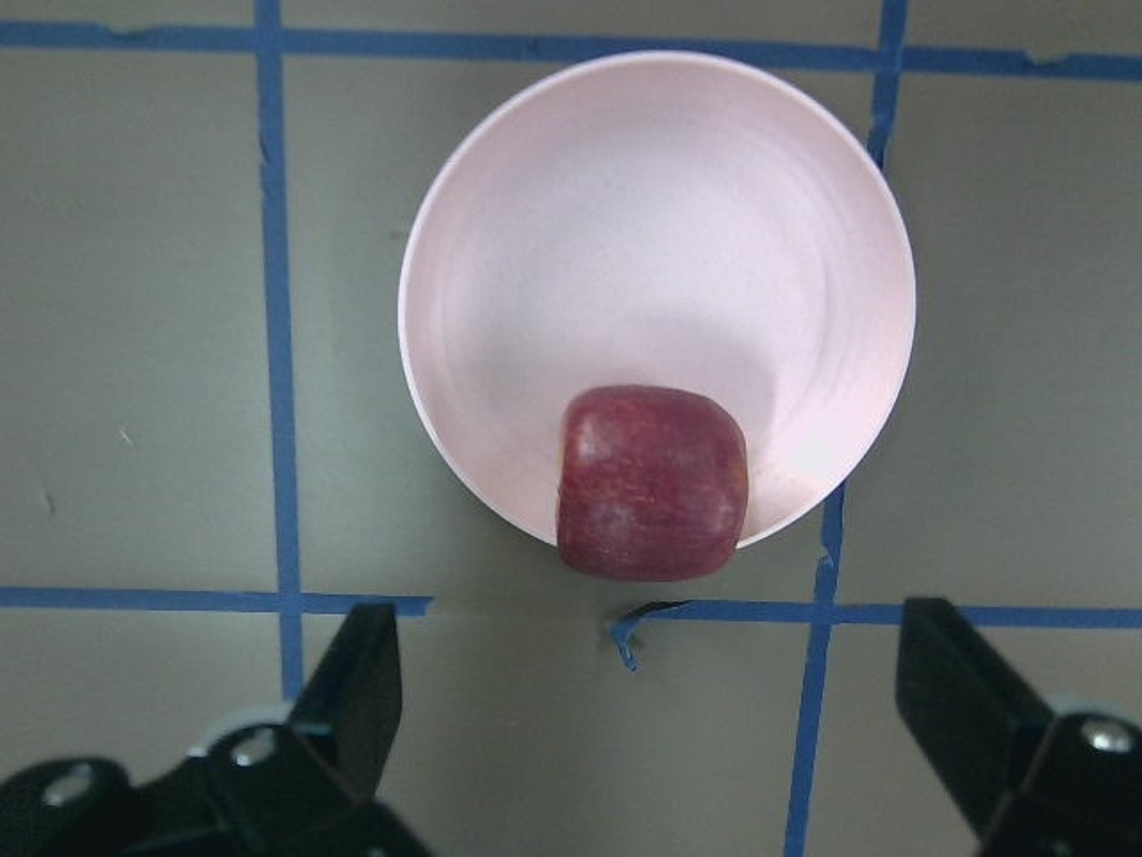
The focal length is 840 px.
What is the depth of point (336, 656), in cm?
12.4
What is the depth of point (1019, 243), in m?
0.340
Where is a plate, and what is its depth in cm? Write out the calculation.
Position in the image: (661, 218)
Edges: (400, 296), (914, 300)
Span in pixels = √((914 - 400)² + (300 - 296)²) = 514 px
True span ≈ 19.5 cm
Distance from the camera = focal length · true span / span in pixels = 840 · 19.5 / 514 = 31.9 cm
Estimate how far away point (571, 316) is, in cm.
33.9
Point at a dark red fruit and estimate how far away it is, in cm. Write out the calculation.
Position in the image: (655, 472)
Edges: (648, 578), (658, 388)
Span in pixels = √((658 - 648)² + (578 - 388)²) = 190 px
True span ≈ 6.8 cm
Distance from the camera = focal length · true span / span in pixels = 840 · 6.8 / 190 = 30.1 cm
